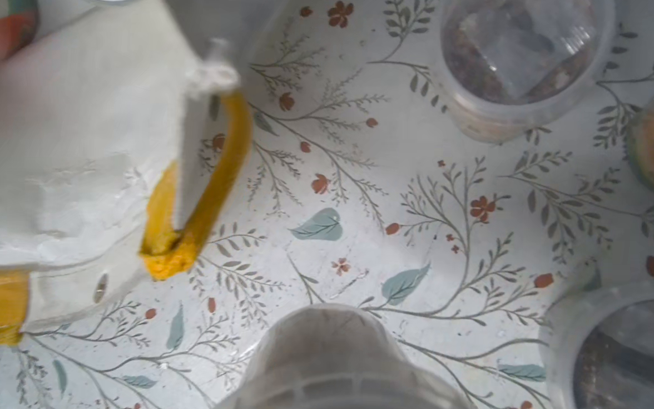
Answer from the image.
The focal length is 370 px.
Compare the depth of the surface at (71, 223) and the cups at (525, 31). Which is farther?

surface at (71, 223)

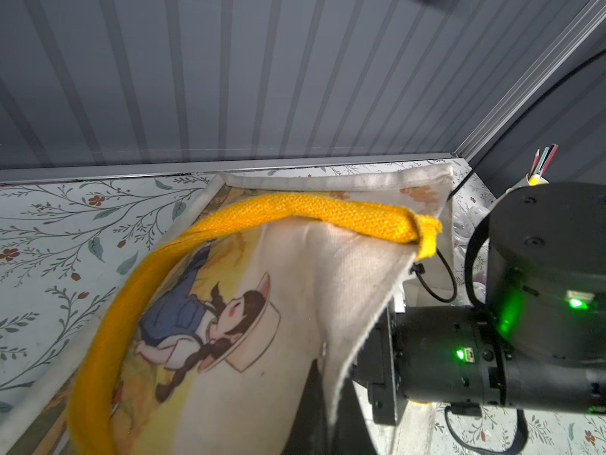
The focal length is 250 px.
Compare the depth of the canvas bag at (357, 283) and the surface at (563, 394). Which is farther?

surface at (563, 394)

